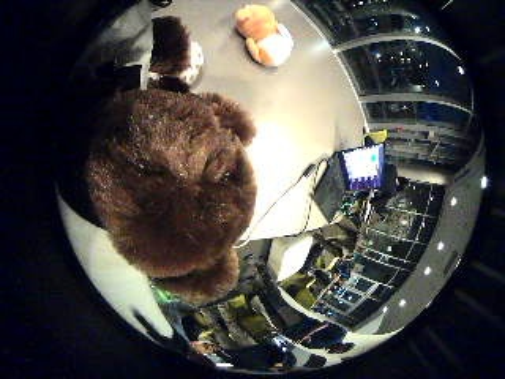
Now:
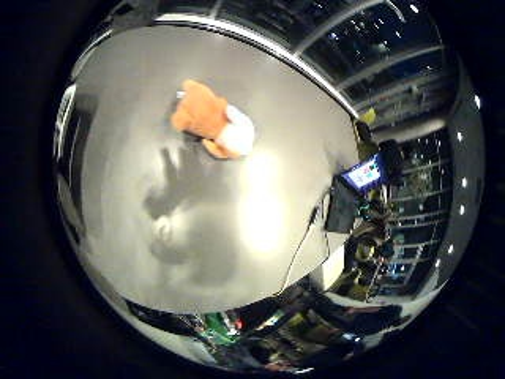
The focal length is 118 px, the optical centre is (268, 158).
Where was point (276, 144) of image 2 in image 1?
[299, 84]
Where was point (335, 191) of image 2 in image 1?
[332, 164]
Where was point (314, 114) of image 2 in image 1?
[336, 91]
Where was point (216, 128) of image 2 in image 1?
[265, 32]
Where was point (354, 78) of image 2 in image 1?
[379, 97]
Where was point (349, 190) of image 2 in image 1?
[343, 176]
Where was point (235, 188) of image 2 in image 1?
[253, 90]
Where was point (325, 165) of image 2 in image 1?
[332, 135]
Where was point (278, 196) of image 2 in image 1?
[285, 125]
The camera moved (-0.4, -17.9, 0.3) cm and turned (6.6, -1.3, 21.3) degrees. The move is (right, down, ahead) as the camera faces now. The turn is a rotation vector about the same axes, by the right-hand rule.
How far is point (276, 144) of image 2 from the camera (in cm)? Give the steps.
In image 1: (299, 84)
Lens distortion: too large to triangulate
Estimated depth ≈ 36.5 cm
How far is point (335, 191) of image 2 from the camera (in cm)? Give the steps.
In image 1: (332, 164)
Lens distortion: too large to triangulate
Estimated depth ≈ 48.3 cm
